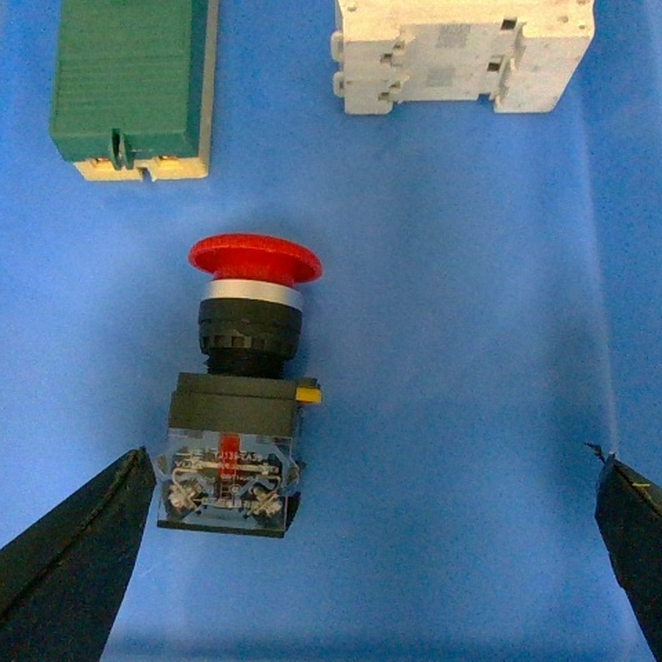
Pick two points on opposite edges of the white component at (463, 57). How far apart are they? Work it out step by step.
Actual size ≈ 7.6 cm
Edges: (333, 57), (581, 57)
Size in pixels = 581 - 333 = 248 px
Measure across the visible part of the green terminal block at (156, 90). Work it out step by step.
Actual size ≈ 5.0 cm
Edges: (53, 90), (213, 90)
Size in pixels = 213 - 53 = 160 px
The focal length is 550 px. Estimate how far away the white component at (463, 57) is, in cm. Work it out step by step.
Depth = focal length * actual size / size in pixels = 550 * 7.6 / 248 = 16.9 cm
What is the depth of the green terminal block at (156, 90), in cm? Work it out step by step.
Depth = focal length * actual size / size in pixels = 550 * 5.0 / 160 = 17.2 cm
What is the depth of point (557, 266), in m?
0.179
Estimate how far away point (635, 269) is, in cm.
16.1
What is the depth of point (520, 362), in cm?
17.2
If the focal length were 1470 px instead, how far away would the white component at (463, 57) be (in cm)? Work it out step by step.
Depth = focal length * actual size / size in pixels = 1470 * 7.6 / 248 = 45.0 cm
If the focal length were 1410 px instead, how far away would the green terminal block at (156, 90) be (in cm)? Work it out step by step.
Depth = focal length * actual size / size in pixels = 1410 * 5.0 / 160 = 44.1 cm
